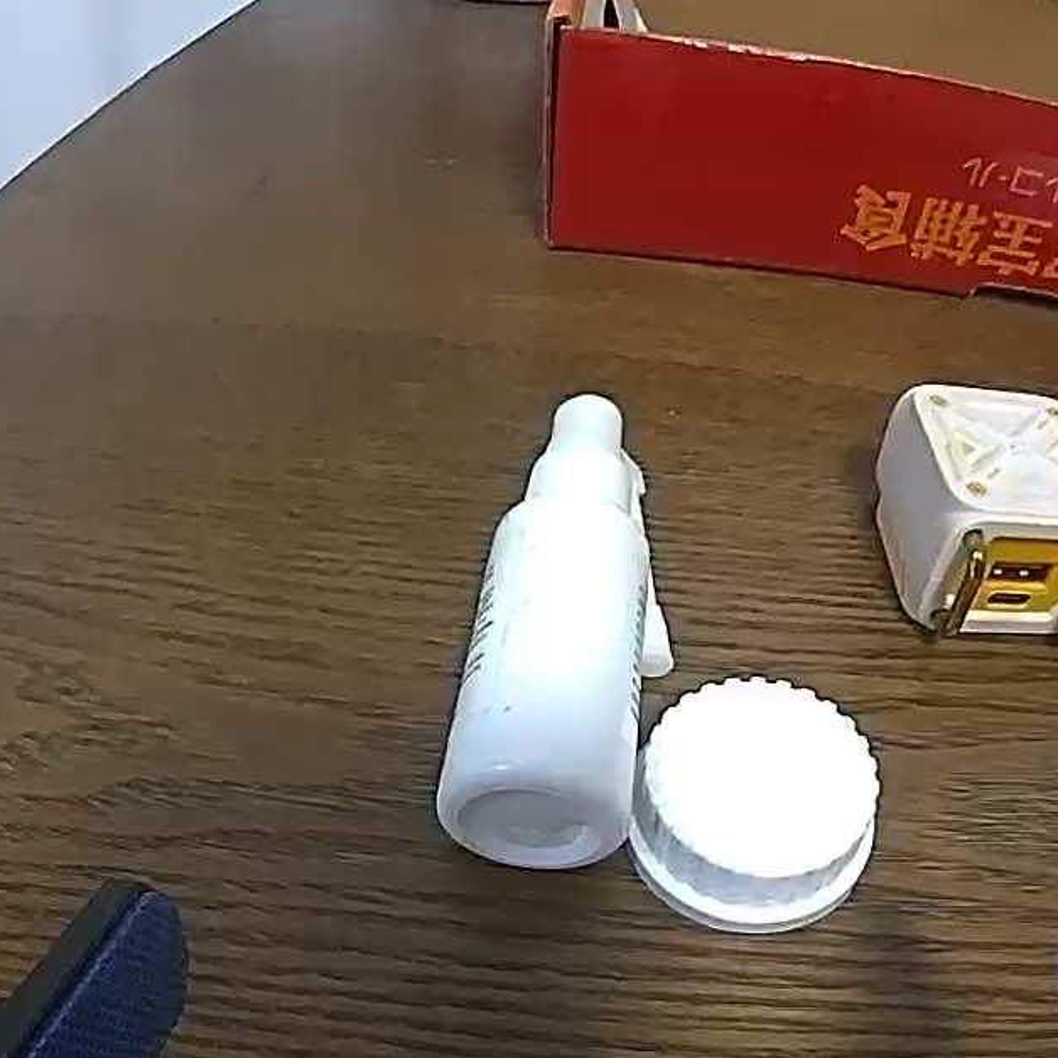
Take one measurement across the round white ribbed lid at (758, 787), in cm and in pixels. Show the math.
True size ≈ 4.0 cm
Edges: (734, 930), (776, 682)
Size in the image = √((776 - 734)² + (930 - 682)²) = 252 px
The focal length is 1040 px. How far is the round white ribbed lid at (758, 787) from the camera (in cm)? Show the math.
Distance = focal length × true size / size in the image = 1040 × 4.0 / 252 = 16.5 cm
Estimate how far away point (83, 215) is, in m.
0.30
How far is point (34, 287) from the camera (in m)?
0.27
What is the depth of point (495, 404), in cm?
24.1
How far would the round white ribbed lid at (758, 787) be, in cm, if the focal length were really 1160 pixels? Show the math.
Distance = focal length × true size / size in the image = 1160 × 4.0 / 252 = 18.4 cm
